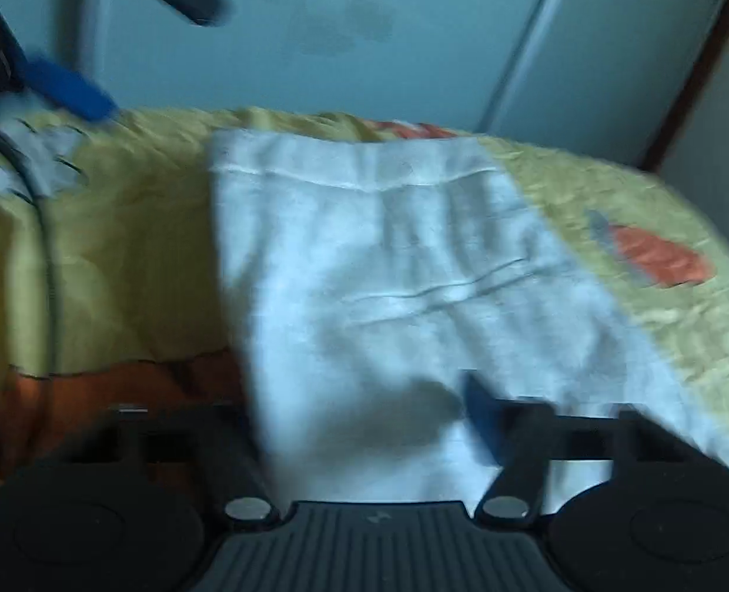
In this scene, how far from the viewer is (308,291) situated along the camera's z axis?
16.6 centimetres

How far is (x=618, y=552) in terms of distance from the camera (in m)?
0.043

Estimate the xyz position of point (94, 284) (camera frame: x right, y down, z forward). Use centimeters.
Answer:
(-11.0, -0.4, 15.6)

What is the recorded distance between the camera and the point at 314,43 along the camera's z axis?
56.5cm

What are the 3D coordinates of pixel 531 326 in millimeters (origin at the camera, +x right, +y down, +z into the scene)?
(81, 15, 203)

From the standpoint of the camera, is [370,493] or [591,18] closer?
[370,493]

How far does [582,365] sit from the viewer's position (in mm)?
196

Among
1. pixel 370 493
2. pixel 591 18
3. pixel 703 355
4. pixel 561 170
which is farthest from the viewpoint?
pixel 591 18

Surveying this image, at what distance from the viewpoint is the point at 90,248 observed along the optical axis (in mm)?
167

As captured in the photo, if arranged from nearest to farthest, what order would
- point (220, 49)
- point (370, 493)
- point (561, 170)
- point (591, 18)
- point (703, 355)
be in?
point (370, 493), point (703, 355), point (561, 170), point (220, 49), point (591, 18)

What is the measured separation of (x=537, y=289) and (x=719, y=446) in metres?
0.151

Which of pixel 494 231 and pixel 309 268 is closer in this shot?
pixel 309 268

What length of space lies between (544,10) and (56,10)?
2.610 feet

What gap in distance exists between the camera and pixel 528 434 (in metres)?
0.080

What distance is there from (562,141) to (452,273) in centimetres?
97.9

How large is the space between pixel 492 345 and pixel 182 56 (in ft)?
1.842

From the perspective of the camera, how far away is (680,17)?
2.591 feet

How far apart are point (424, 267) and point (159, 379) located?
4.93 inches

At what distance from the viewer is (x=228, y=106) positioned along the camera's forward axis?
23.23 inches

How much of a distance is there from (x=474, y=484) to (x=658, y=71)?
1338 millimetres

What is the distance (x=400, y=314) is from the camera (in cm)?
17.9

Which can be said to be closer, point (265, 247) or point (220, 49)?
point (265, 247)

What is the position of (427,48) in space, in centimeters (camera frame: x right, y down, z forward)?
(10.2, -40.9, 64.1)
